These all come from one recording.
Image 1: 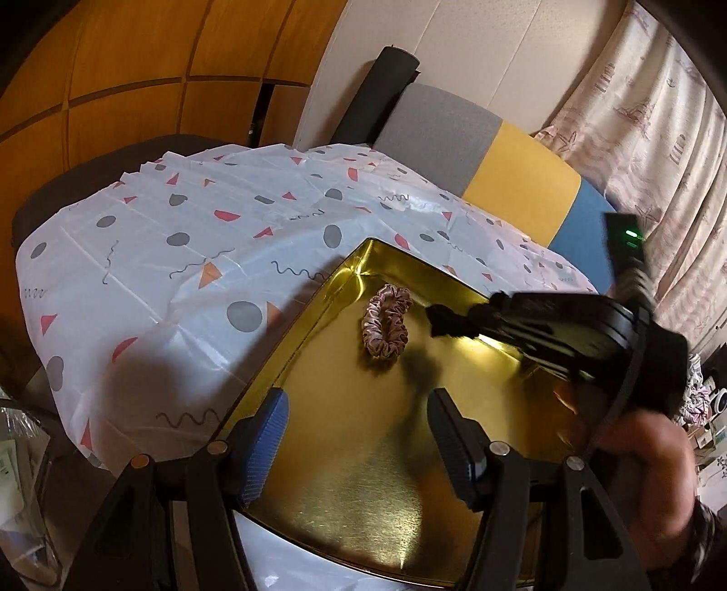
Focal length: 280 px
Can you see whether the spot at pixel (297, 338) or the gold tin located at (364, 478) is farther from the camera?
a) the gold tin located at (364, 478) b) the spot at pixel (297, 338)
b
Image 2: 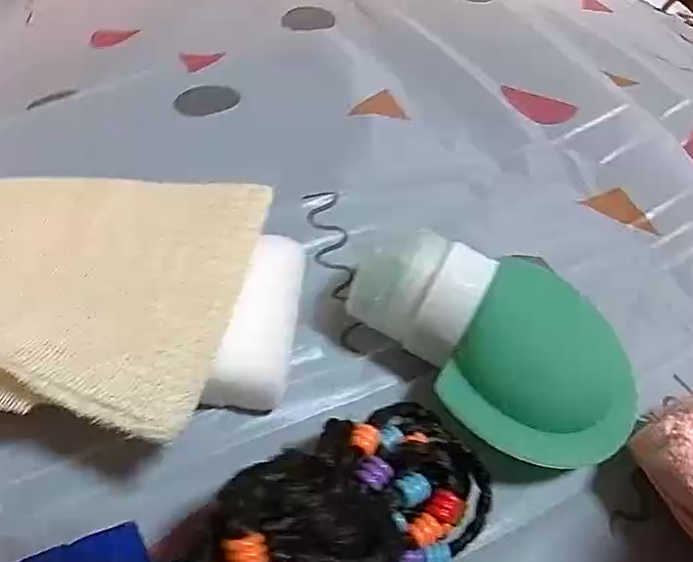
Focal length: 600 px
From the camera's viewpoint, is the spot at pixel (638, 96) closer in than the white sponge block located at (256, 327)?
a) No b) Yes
a
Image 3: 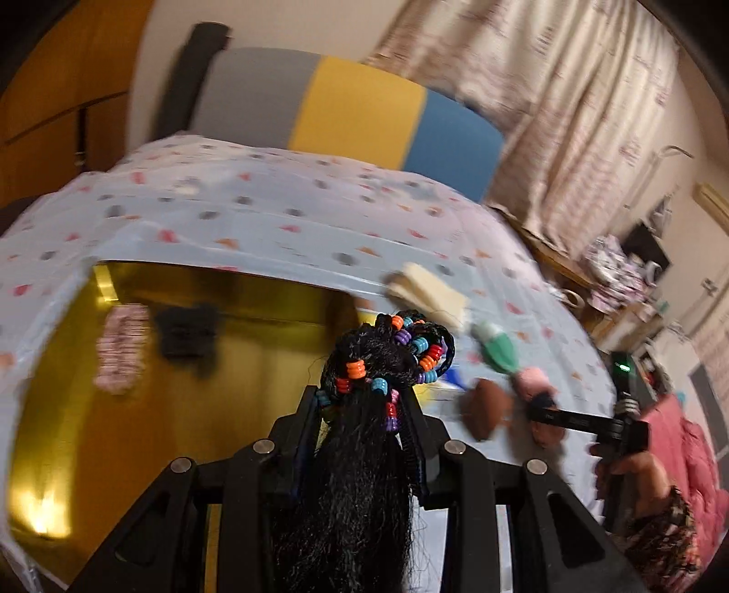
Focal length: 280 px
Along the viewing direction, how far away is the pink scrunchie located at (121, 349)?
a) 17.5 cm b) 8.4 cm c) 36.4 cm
a
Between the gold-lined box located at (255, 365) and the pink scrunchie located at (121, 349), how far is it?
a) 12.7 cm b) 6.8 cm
a
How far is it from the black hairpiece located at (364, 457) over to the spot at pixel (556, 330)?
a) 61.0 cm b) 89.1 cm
a
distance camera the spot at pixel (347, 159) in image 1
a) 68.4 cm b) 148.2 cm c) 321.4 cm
a
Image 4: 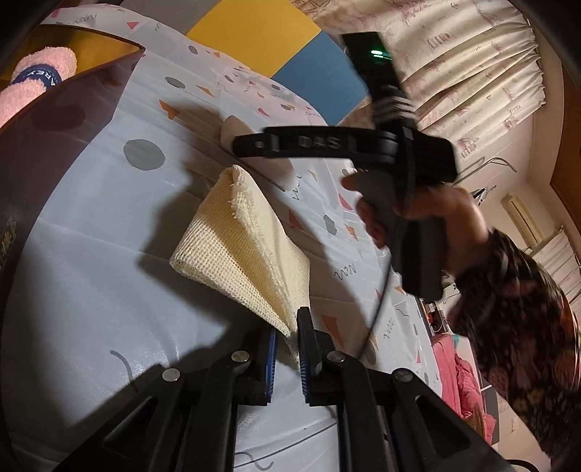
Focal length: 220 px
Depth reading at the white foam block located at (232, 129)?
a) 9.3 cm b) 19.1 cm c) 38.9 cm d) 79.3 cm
b
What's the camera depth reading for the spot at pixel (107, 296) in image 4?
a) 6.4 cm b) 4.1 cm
a
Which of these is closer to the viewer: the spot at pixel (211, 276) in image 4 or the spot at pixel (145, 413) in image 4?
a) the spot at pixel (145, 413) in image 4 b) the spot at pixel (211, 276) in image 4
a
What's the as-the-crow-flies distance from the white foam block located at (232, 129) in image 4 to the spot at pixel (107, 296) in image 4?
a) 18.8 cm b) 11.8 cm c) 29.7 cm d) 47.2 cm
a
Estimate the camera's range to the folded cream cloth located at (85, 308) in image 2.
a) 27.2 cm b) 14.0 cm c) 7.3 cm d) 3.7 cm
b
